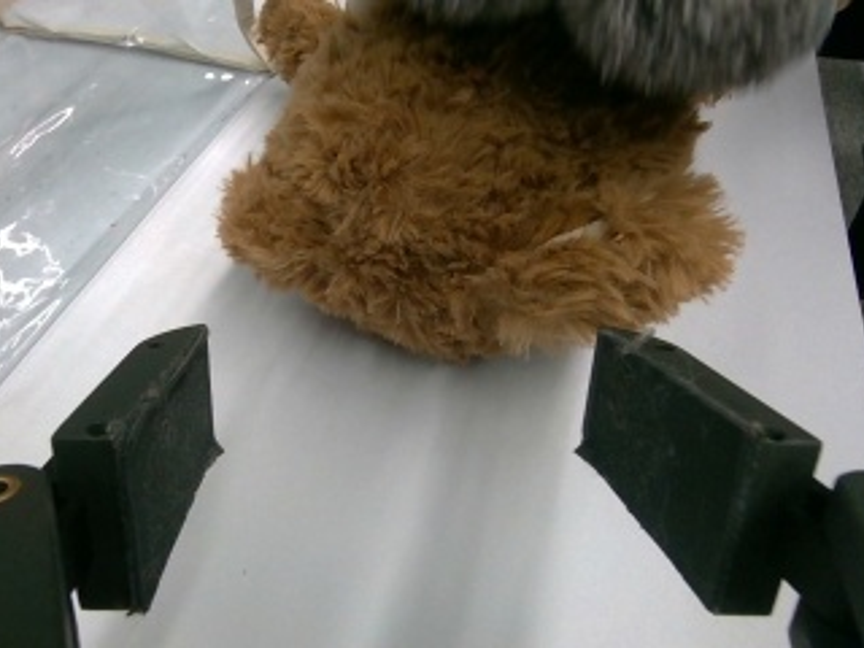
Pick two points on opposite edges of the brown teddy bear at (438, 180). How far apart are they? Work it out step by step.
Real size ≈ 12.9 cm
Edge pixels: (265, 143), (737, 245)
Size in pixels = √((737 - 265)² + (245 - 143)²) = 483 px
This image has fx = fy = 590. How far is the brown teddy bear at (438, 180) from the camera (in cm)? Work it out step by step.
Depth = focal length × real size / size in pixels = 590 × 12.9 / 483 = 15.8 cm
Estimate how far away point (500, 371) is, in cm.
21.3
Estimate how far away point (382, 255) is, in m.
0.16
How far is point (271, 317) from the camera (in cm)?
23.3
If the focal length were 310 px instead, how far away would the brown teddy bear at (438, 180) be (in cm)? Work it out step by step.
Depth = focal length × real size / size in pixels = 310 × 12.9 / 483 = 8.3 cm
